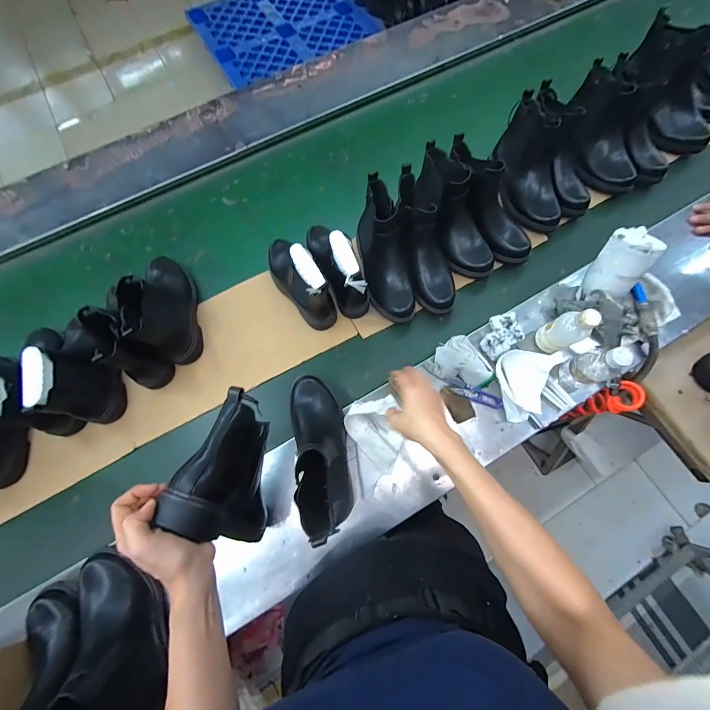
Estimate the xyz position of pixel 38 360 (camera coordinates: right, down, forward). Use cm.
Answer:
(-54.4, 0.9, 53.0)

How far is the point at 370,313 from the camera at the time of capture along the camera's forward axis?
28.13 inches

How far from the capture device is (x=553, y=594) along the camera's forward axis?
0.938ft

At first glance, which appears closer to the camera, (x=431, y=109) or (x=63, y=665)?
(x=63, y=665)

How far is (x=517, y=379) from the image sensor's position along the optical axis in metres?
0.594

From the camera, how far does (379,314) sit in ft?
2.336

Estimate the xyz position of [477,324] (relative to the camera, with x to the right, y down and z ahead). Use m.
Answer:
(0.277, -0.069, 0.698)

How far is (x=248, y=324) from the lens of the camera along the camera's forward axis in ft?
2.385

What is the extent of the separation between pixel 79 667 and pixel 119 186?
3.479 ft

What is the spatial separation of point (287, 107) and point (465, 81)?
0.570m

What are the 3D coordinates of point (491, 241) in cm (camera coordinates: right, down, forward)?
(31.3, -26.0, 70.7)

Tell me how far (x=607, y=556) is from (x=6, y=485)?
1860mm

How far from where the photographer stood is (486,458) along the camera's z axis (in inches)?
23.21

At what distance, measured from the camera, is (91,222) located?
81.9 centimetres

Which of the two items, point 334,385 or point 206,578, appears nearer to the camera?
point 206,578

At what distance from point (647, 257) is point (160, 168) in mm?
1203

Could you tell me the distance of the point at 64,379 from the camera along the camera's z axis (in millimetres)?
556

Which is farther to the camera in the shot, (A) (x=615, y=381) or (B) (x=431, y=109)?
(B) (x=431, y=109)

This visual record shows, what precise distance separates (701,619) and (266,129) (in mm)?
2199

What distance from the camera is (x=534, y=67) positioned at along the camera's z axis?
0.959 m

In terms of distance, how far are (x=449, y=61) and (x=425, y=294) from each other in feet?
2.818

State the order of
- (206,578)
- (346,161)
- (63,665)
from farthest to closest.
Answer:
(346,161)
(63,665)
(206,578)

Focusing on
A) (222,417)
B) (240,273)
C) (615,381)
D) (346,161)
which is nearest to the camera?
(222,417)
